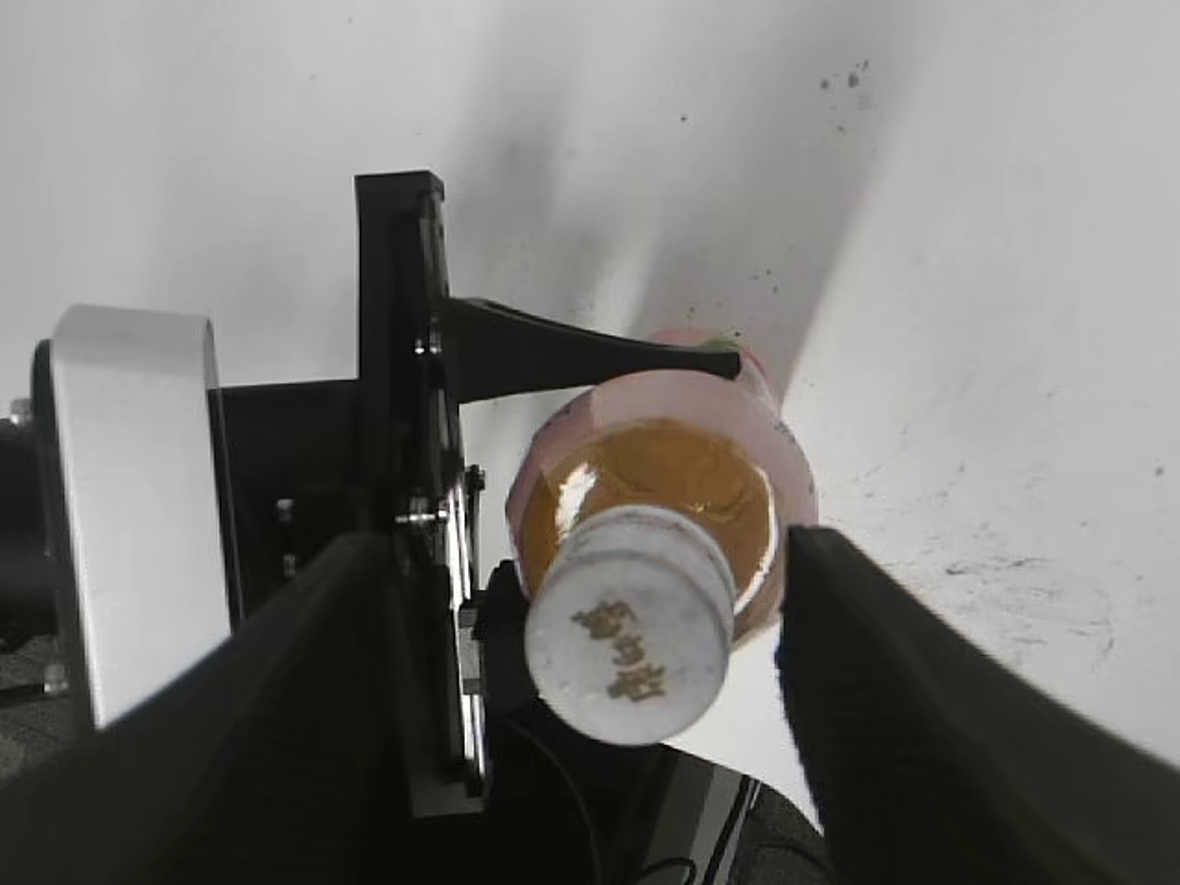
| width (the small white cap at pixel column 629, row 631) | 2.9 cm. |
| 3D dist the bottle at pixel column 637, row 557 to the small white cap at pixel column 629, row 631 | 1.1 cm. |
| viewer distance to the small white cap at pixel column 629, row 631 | 13.1 cm. |
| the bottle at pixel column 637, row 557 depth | 13.1 cm. |
